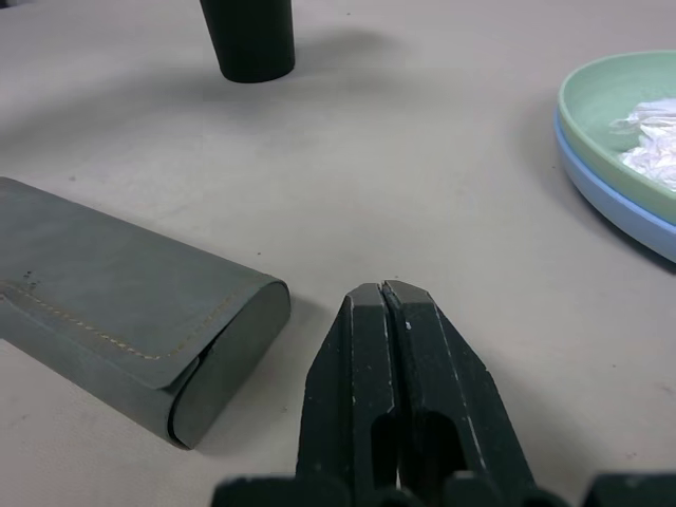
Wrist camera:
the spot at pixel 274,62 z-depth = 0.281 m
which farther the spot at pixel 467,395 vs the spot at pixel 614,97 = the spot at pixel 614,97
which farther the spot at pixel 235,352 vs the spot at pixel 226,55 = the spot at pixel 226,55
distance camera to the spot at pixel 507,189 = 0.184 m
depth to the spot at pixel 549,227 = 0.165 m
